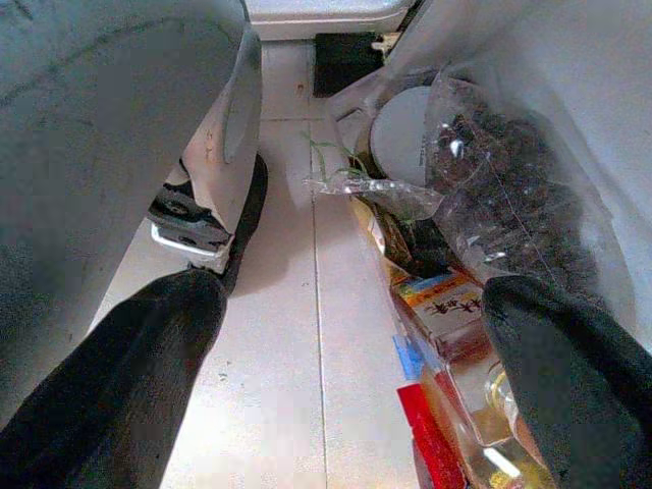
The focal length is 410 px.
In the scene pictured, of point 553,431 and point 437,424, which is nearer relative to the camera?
point 553,431

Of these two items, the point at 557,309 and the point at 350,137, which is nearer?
the point at 557,309

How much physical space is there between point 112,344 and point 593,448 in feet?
0.262

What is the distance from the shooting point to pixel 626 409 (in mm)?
61

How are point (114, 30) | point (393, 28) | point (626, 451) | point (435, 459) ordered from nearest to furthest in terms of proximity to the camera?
point (626, 451), point (114, 30), point (435, 459), point (393, 28)

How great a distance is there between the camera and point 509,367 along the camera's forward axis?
9.5cm

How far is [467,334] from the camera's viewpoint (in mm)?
298

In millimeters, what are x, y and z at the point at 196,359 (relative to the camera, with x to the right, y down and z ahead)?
(-28, 25, 88)

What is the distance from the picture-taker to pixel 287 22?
1.553 ft

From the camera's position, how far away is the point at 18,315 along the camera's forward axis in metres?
0.076

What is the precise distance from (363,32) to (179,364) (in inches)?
20.05

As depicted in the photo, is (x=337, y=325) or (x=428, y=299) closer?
(x=428, y=299)

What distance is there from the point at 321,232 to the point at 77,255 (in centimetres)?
48.1

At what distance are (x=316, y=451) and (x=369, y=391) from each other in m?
0.117

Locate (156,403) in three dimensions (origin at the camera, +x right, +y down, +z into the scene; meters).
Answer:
(-0.028, 0.027, 0.068)

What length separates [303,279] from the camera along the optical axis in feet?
1.871

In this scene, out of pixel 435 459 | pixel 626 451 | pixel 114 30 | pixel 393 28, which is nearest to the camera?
pixel 626 451

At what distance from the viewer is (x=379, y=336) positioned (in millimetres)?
571

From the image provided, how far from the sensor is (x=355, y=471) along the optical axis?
588 millimetres

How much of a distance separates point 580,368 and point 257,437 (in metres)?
0.590

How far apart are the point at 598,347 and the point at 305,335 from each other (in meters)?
0.522

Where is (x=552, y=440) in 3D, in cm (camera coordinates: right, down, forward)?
(4.4, 3.9, 8.0)

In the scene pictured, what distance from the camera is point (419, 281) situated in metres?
0.384
